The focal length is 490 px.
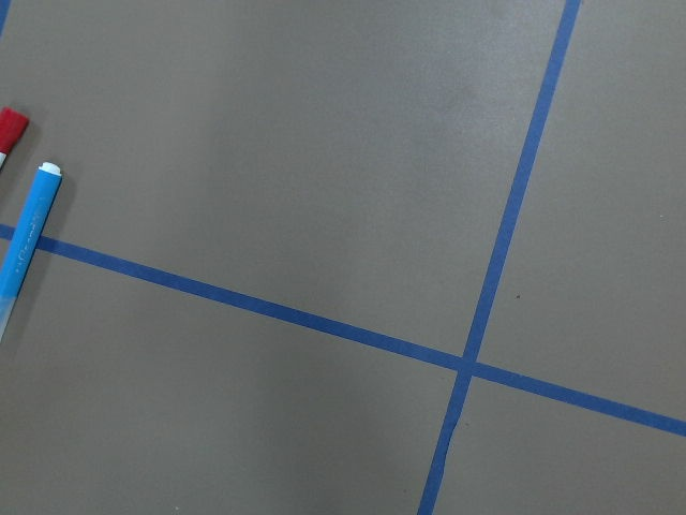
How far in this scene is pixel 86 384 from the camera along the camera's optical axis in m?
0.353

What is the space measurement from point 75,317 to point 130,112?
153 millimetres

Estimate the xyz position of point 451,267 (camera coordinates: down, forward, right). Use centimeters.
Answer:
(0.8, 34.9, 7.7)

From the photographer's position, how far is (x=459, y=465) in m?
0.344

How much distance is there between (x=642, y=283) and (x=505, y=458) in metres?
0.155

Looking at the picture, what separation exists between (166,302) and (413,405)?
0.190m

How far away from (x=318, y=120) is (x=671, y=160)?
250mm

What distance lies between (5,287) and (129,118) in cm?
14.6

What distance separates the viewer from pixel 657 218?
13.57 inches

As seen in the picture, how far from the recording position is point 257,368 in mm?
351

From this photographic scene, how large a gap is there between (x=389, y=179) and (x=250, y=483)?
0.775 feet

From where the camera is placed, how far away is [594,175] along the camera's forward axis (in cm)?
34.7

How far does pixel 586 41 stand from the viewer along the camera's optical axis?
0.350m

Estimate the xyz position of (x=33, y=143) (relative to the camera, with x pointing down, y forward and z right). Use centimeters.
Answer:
(-8.2, 35.9, -22.6)

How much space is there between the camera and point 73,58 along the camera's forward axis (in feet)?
1.182

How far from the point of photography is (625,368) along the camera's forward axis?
342mm

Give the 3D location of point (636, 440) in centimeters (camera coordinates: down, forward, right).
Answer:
(12.8, 34.1, 20.2)

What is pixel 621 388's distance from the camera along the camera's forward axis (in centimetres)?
34.2
